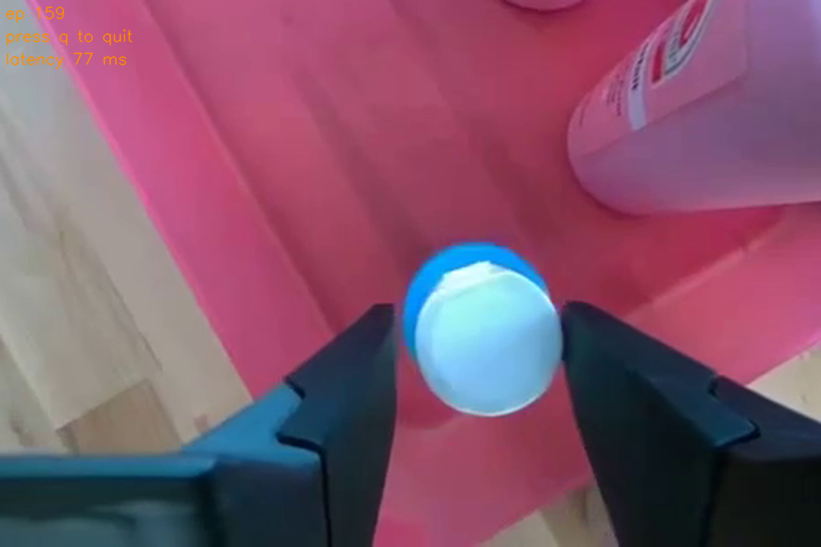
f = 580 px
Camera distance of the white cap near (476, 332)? 103 mm.
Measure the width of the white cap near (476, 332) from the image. 26 mm.
